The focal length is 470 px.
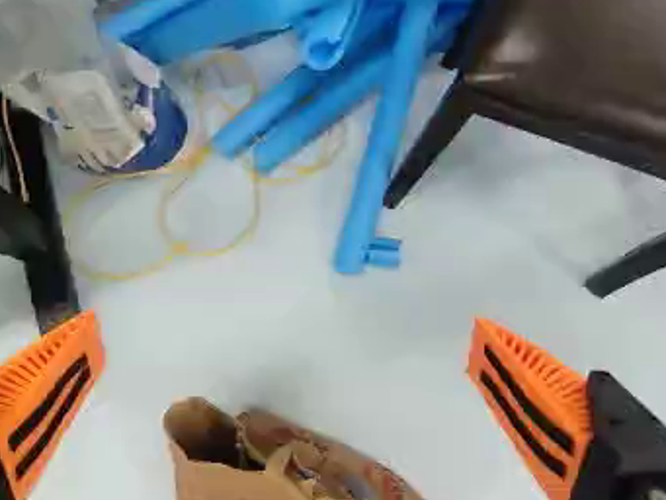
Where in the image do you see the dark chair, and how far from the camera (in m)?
(647, 24), 0.590 m

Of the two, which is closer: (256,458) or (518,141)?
(256,458)

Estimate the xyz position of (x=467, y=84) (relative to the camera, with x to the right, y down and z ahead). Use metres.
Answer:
(0.158, -0.195, 0.560)

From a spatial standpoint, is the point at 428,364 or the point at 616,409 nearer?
the point at 616,409

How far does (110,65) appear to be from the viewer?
0.685 m

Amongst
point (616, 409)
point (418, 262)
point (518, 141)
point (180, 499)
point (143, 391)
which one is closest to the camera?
point (616, 409)

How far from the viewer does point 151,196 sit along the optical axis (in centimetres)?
89.6

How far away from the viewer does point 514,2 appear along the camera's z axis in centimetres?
57.5

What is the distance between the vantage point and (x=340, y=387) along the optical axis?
844 mm

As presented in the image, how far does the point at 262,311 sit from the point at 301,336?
8.5 cm

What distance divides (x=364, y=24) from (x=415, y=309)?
565mm

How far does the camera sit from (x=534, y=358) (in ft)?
0.509

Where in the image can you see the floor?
[170,473]

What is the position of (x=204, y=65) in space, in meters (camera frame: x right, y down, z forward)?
(-0.285, -0.409, 0.991)

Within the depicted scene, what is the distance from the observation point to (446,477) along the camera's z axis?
825 mm

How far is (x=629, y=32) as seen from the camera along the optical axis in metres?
0.583

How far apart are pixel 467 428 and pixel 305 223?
0.467 metres

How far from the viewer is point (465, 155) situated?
40.14 inches

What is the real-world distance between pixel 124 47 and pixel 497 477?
0.962m
